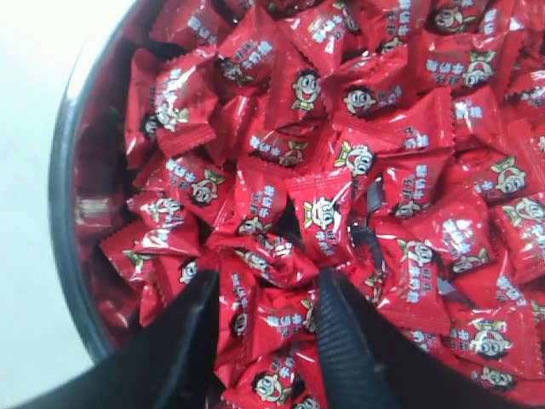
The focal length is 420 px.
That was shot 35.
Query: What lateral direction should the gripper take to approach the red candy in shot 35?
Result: Right
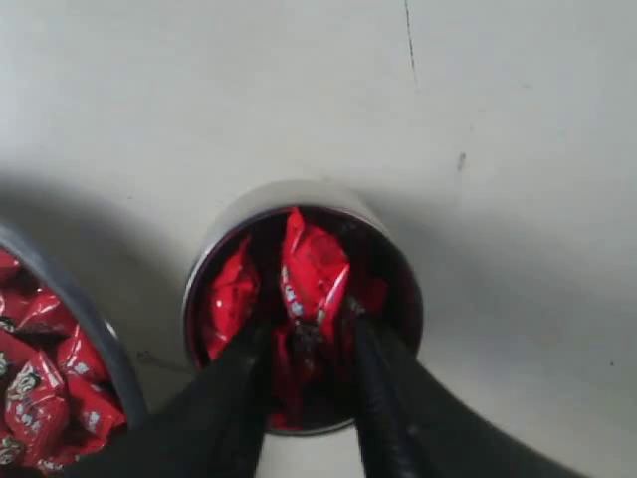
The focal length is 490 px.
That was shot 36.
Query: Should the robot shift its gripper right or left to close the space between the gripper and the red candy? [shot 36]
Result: Left
